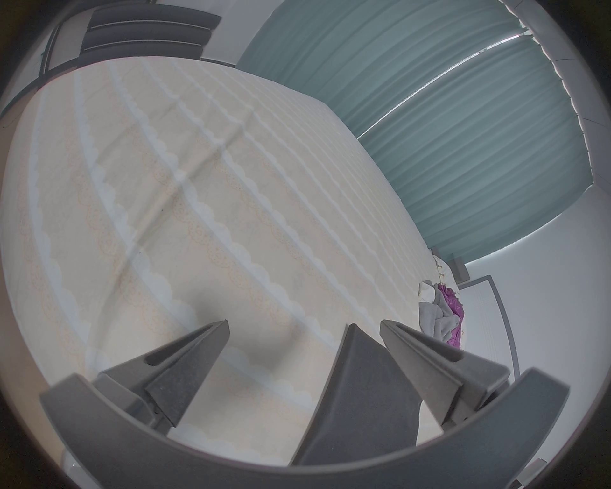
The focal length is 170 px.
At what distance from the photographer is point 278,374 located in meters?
0.132

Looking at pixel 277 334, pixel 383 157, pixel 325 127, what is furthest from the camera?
pixel 383 157

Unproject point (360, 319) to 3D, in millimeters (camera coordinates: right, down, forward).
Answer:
(87, 119, 241)

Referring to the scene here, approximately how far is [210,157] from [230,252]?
0.130 m

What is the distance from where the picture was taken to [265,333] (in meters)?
0.143

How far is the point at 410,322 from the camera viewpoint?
0.372 meters

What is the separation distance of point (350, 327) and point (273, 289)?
0.127m

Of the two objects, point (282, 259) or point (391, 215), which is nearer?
point (282, 259)

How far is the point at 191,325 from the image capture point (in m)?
0.106

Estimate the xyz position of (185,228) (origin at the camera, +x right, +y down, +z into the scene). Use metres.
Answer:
(-0.111, -0.015, 0.132)

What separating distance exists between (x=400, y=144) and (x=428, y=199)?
22.00 inches

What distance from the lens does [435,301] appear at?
0.510 m

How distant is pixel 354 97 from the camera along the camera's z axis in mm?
1076

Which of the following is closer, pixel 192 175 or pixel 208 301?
pixel 208 301

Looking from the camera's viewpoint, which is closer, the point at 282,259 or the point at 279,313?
the point at 279,313

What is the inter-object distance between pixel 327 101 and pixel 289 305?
5.577 feet

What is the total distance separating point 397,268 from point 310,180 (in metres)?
0.350

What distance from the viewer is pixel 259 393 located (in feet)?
0.369

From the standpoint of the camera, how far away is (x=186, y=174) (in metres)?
0.148

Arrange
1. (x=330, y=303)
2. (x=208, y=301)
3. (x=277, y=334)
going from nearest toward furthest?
1. (x=208, y=301)
2. (x=277, y=334)
3. (x=330, y=303)

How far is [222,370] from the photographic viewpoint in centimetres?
10.5

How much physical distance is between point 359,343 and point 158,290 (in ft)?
0.778

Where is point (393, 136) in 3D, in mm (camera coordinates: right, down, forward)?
(740, -911, 1129)
